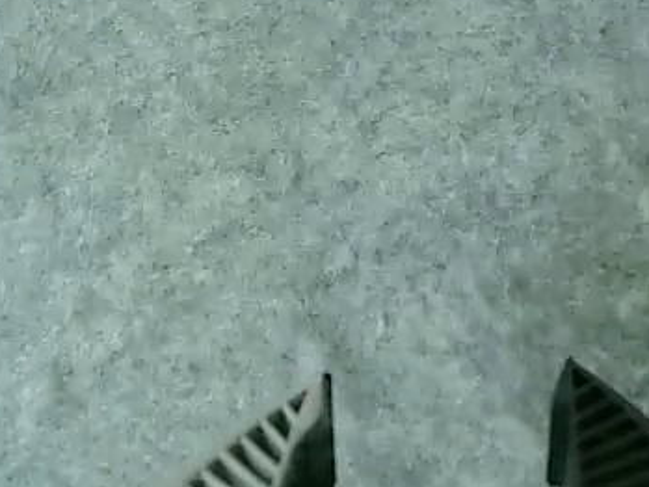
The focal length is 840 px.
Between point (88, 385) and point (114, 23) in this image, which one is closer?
point (88, 385)

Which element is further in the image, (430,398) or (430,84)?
(430,84)

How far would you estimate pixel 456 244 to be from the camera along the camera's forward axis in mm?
223

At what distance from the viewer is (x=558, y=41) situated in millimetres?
231

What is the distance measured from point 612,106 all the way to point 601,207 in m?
0.029

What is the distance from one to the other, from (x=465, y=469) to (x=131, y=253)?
4.60 inches

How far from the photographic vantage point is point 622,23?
22.7 cm

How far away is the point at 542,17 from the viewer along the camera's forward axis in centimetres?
23.5

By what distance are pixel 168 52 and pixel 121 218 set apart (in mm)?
55

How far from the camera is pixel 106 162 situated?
26.7 centimetres

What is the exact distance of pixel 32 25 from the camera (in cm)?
29.4

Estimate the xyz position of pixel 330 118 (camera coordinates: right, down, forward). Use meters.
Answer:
(0.002, -0.037, 0.247)

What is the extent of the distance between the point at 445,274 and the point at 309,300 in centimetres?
3.8

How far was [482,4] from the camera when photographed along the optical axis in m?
0.242

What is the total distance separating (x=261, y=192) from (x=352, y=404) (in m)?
0.068

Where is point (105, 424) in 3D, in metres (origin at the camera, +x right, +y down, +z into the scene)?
(-0.060, 0.050, 0.241)

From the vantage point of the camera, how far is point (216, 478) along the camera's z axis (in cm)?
10.3

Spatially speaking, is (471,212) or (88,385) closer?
(471,212)

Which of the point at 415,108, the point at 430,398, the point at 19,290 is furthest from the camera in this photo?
the point at 19,290

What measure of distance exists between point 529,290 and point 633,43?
75 millimetres

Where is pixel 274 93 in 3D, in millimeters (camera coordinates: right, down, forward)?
(-15, -45, 256)

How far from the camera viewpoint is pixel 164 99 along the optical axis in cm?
26.8

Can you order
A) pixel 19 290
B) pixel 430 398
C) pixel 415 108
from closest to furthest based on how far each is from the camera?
1. pixel 430 398
2. pixel 415 108
3. pixel 19 290
